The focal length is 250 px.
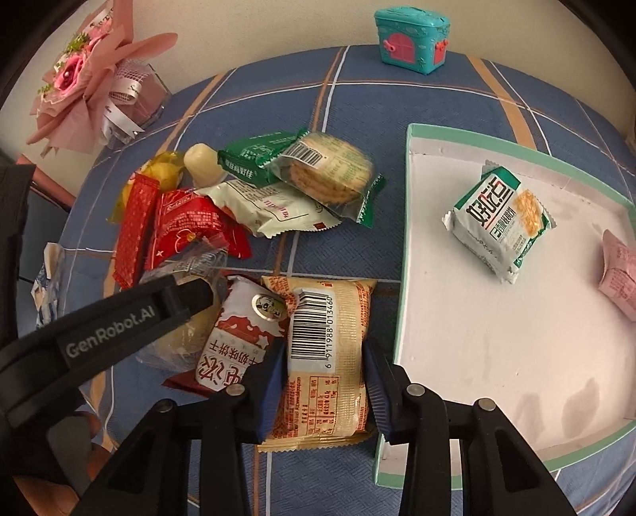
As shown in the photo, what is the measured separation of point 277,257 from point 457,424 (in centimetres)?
14.6

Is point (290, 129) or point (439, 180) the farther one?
point (290, 129)

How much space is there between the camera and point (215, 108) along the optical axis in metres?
0.252

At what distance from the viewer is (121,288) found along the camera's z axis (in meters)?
0.200

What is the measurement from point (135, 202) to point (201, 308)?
15.8 cm

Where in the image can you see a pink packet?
[618, 278]

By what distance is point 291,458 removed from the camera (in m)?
0.128

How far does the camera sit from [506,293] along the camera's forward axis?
0.415 ft

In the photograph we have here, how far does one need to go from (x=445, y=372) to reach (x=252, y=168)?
0.559 feet

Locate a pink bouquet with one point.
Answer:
[92, 87]

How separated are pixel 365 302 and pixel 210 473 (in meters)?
0.098

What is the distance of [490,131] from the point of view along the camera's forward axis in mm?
157

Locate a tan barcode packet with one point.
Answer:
(326, 345)

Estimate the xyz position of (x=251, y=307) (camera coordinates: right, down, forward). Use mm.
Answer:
(-35, 14, 119)

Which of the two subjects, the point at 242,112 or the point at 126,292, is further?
the point at 242,112

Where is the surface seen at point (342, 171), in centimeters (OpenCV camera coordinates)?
(1.2, -6.5, 13.7)

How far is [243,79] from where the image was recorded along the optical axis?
26.7 cm

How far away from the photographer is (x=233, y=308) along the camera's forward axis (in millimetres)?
118

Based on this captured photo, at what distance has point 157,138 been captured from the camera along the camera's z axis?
0.903 feet

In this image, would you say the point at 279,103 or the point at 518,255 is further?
the point at 279,103

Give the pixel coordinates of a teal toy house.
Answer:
(412,40)
